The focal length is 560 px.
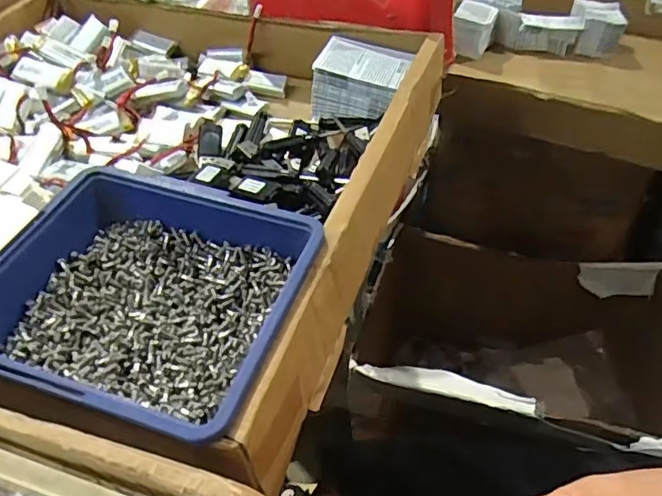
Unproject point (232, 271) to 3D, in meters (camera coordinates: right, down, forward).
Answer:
(-0.051, 0.012, 0.288)

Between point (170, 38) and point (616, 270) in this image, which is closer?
point (170, 38)

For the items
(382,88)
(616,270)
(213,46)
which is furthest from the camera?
(616,270)

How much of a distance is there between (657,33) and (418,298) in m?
0.558

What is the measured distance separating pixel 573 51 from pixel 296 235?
27.21 inches

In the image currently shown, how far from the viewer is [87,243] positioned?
11.81 inches

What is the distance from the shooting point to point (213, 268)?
29.3 centimetres

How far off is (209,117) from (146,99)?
50 mm

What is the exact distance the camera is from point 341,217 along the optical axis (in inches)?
11.22

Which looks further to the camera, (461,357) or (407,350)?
(407,350)

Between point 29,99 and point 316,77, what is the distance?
0.686 ft

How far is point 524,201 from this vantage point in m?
0.818

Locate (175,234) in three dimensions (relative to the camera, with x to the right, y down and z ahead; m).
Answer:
(-0.084, -0.007, 0.304)

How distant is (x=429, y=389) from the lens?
2.255 feet

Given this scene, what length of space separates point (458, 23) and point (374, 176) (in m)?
0.541

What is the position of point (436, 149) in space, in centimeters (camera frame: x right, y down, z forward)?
(16.4, -15.3, 86.4)

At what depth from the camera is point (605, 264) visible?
0.801 metres

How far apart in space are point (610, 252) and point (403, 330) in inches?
15.93

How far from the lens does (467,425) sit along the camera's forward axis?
2.438 feet

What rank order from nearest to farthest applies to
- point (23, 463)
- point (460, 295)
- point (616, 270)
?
point (23, 463) → point (616, 270) → point (460, 295)

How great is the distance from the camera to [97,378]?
9.57 inches

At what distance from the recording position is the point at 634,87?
2.552ft

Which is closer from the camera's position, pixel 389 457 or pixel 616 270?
pixel 389 457
